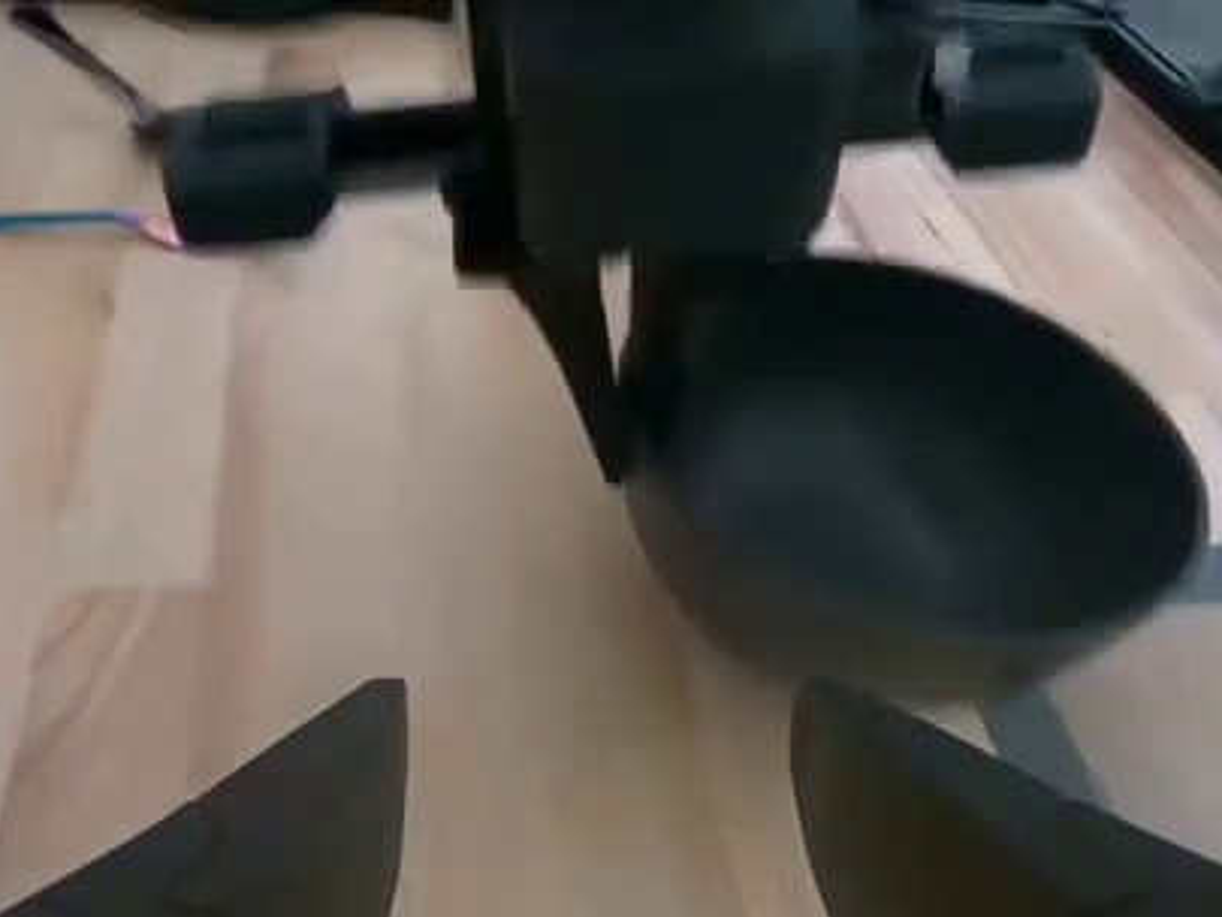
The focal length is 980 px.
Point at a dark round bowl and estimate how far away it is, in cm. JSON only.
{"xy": [918, 481], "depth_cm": 30.0}
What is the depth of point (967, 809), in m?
0.073
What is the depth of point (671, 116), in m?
0.143
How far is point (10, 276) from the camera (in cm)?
38.0
